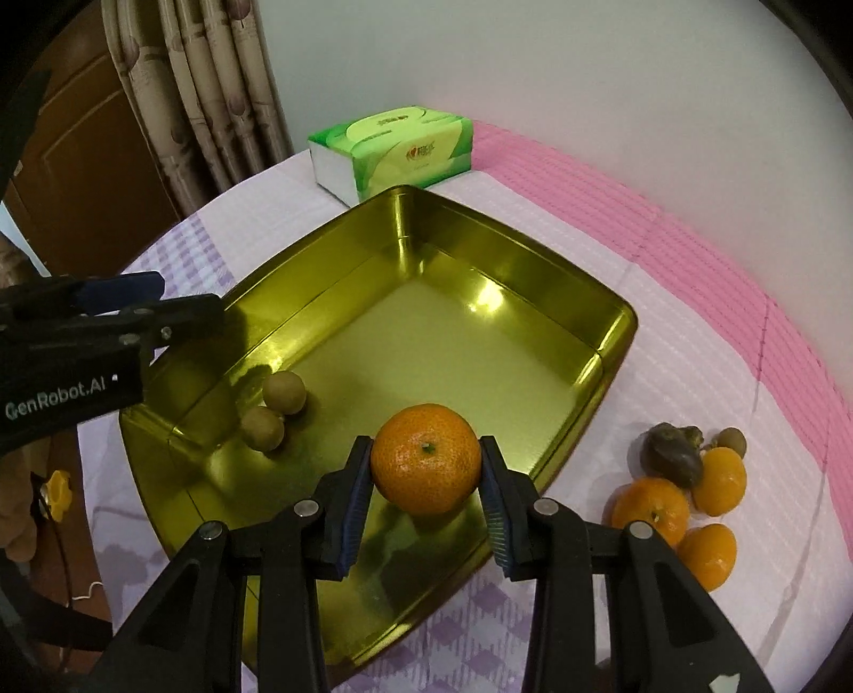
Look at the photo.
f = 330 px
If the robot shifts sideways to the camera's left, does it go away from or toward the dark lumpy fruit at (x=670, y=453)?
away from
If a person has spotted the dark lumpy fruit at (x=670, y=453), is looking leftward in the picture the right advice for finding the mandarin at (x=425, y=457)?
yes
